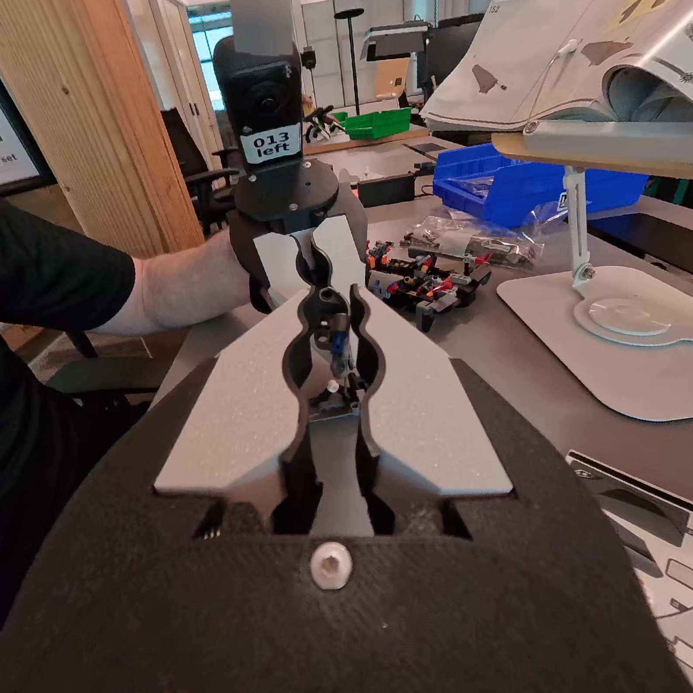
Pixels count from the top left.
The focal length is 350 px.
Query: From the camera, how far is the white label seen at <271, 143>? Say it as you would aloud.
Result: two hundred twenty-one millimetres
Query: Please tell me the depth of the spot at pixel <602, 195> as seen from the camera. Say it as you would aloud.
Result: five hundred seventy-three millimetres
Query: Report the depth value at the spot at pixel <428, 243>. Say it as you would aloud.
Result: five hundred forty-seven millimetres
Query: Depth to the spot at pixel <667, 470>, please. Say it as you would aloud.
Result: two hundred thirty-five millimetres
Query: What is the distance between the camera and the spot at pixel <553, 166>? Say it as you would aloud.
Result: five hundred nineteen millimetres
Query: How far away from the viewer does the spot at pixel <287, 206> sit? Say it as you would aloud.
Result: two hundred twenty-six millimetres
